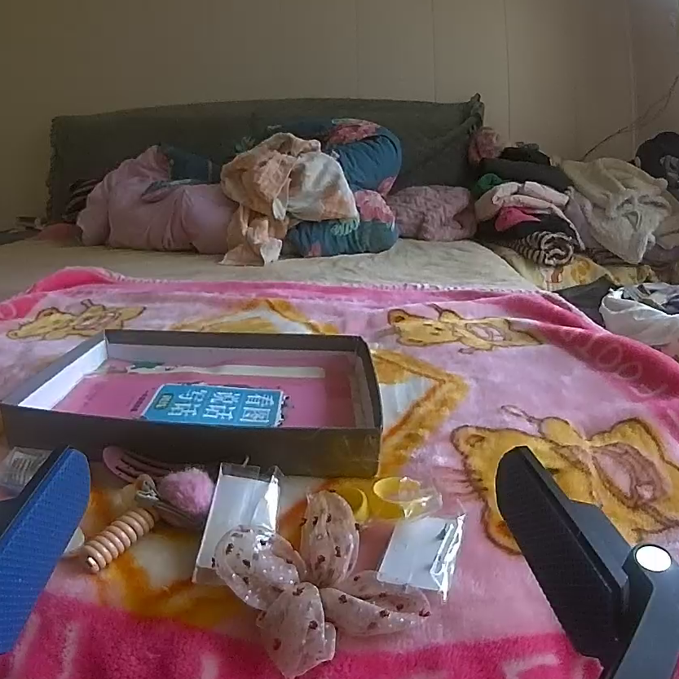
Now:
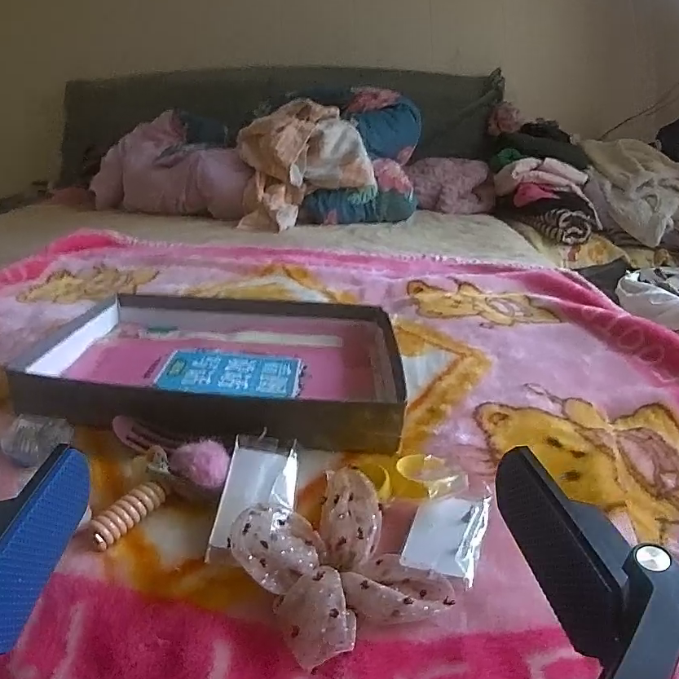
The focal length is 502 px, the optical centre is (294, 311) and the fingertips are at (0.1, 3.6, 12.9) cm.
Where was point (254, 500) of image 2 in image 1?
[237, 523]
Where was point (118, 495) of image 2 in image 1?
[109, 521]
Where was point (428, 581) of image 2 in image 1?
[404, 595]
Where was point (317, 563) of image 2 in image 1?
[298, 580]
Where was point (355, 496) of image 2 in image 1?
[333, 518]
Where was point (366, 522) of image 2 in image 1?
[343, 541]
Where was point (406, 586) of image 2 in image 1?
[383, 600]
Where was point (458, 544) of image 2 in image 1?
[433, 560]
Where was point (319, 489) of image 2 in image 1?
[300, 512]
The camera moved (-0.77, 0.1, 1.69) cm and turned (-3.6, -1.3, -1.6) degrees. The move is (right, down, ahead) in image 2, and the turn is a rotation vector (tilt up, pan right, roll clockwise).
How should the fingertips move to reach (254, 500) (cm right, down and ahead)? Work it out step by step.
Match in image 1: (237, 523)
Lens distortion: too large to triangulate
Estimated depth ~ 25.7 cm
Right of the camera ~ -2.2 cm
Down from the camera ~ 10.2 cm
From the fingertips = (right, down, depth) - fingertips = (-2.2, 10.2, 25.7) - (0.1, 3.6, 12.9) = (-2.3, 6.6, 12.8) cm
Between the fingers? no
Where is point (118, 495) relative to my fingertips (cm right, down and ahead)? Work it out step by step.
Match in image 1: (109, 521)
Lens distortion: too large to triangulate
Estimated depth ~ 28.0 cm
Right of the camera ~ -10.8 cm
Down from the camera ~ 11.3 cm
From the fingertips = (right, down, depth) - fingertips = (-10.8, 11.3, 28.0) - (0.1, 3.6, 12.9) = (-10.9, 7.7, 15.1) cm
Between the fingers? no
